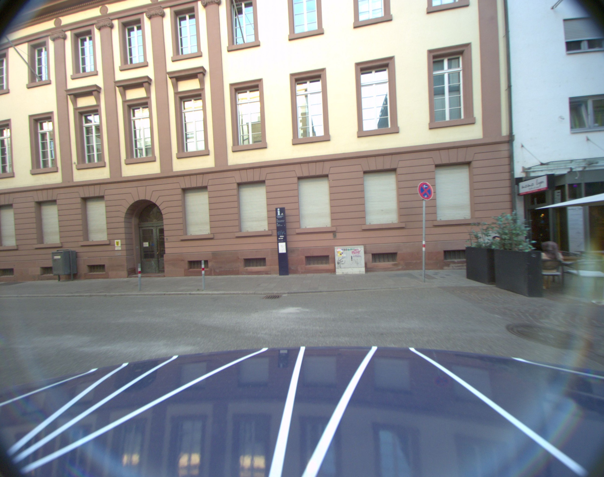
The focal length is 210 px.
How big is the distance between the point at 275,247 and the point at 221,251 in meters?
2.49

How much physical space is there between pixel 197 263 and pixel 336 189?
272 inches

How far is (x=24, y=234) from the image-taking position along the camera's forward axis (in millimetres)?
10897

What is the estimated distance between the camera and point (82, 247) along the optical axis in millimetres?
10368

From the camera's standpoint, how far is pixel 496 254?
5.61m

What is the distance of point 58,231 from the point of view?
35.5ft

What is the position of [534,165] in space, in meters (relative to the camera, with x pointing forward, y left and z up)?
(7.68, -8.39, 2.75)

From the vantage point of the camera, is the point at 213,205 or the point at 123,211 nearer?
the point at 213,205

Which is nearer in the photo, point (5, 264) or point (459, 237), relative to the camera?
point (459, 237)

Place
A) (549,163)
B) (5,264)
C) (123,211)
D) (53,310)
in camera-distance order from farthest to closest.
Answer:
(5,264), (123,211), (549,163), (53,310)

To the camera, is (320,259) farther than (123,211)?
No

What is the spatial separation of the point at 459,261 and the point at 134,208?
47.8 ft

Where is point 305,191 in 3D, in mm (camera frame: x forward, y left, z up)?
(9034, -81, 2099)

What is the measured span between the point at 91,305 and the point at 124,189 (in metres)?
5.80

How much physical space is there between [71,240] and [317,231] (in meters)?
12.1

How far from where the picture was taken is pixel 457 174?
8232 millimetres

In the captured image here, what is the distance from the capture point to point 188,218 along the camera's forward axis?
9848 millimetres

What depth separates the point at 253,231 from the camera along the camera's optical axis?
9402mm

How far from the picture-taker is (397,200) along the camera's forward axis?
8.48 metres

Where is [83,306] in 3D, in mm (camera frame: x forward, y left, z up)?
(6582, 6831, -2047)

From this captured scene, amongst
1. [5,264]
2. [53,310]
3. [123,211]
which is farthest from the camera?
[5,264]

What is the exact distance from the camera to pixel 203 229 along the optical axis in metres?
9.73

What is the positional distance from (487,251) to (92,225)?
16.4 metres
